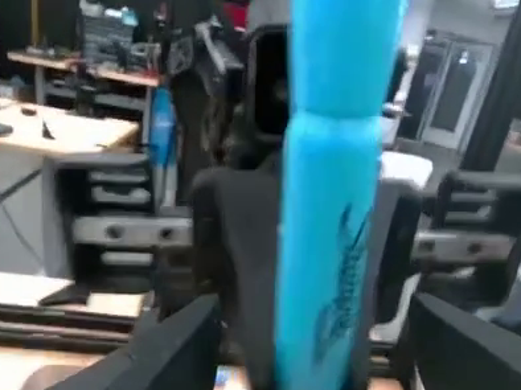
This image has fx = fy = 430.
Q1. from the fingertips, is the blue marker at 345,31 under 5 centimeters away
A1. no

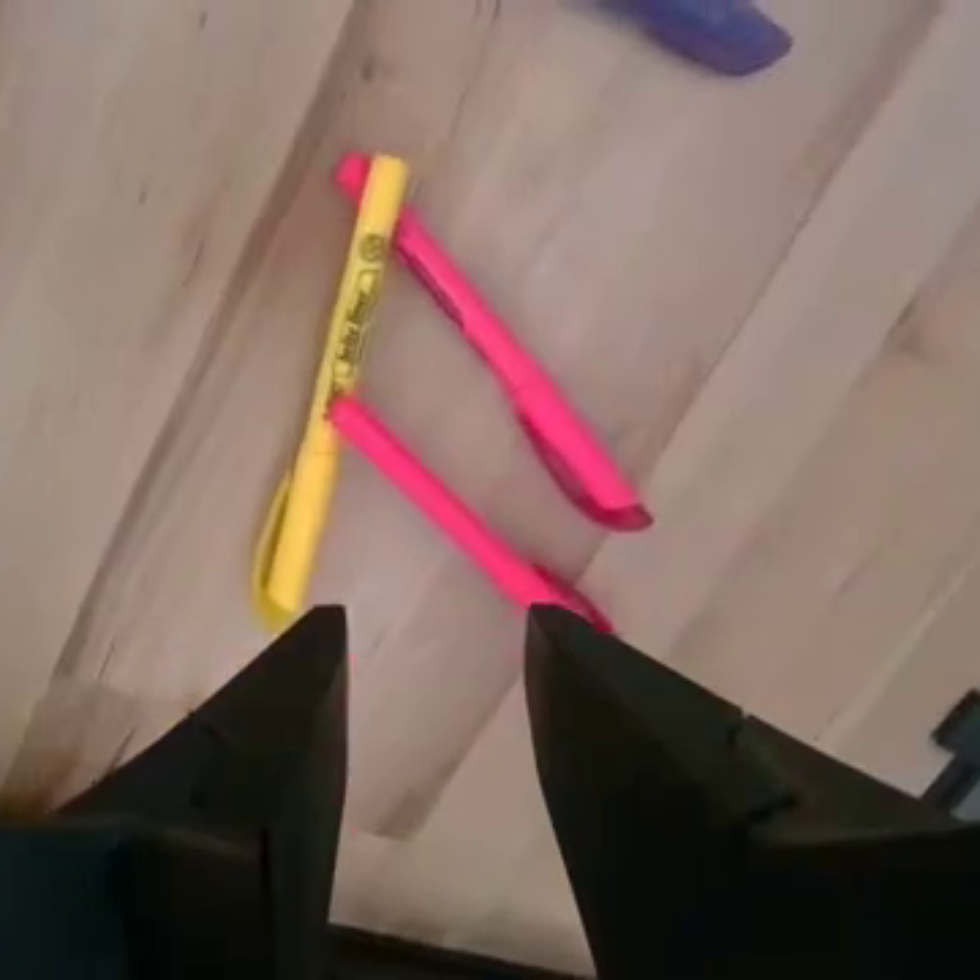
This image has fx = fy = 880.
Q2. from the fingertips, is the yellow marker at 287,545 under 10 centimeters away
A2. no

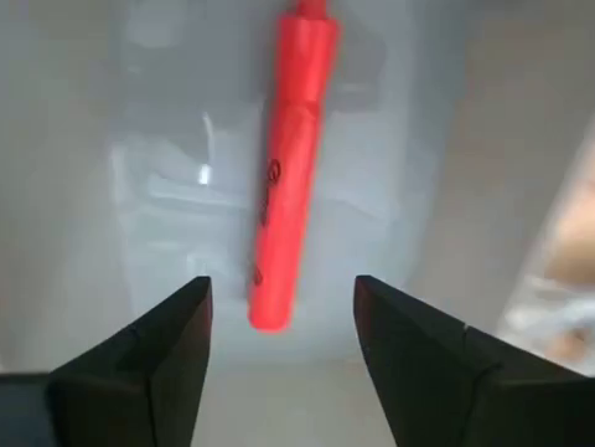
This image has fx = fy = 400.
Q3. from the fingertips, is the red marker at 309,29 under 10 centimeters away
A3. yes

